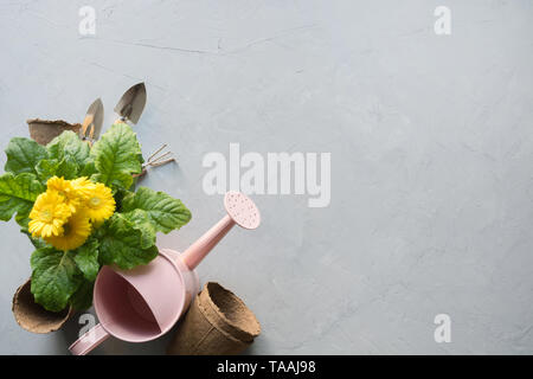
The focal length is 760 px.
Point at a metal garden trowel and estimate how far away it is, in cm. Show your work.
Pixel: (92, 122)
Opposite edges: (89, 143), (98, 97)
Apparent span = sqrt((98 - 89)^2 + (143 - 97)^2) = 47 px
Real span: about 6.5 cm
Distance = focal length * real span / apparent span = 760 * 6.5 / 47 = 105.1 cm
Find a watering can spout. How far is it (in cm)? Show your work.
Pixel: (223, 226)
Opposite edges: (185, 263), (251, 200)
Apparent span = sqrt((251 - 185)^2 + (263 - 200)^2) = 91 px
Real span: about 11.6 cm
Distance = focal length * real span / apparent span = 760 * 11.6 / 91 = 96.9 cm
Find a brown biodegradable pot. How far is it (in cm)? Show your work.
Pixel: (214, 325)
Opposite edges: (168, 345), (250, 310)
Apparent span = sqrt((250 - 168)^2 + (345 - 310)^2) = 89 px
Real span: about 11.4 cm
Distance = focal length * real span / apparent span = 760 * 11.4 / 89 = 97.3 cm
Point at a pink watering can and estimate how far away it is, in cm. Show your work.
Pixel: (156, 284)
Opposite edges: (74, 353), (254, 204)
Apparent span = sqrt((254 - 74)^2 + (353 - 204)^2) = 234 px
Real span: about 29.2 cm
Distance = focal length * real span / apparent span = 760 * 29.2 / 234 = 94.8 cm
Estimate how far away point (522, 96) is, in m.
1.139
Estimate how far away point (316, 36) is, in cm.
113.1
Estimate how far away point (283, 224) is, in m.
1.098
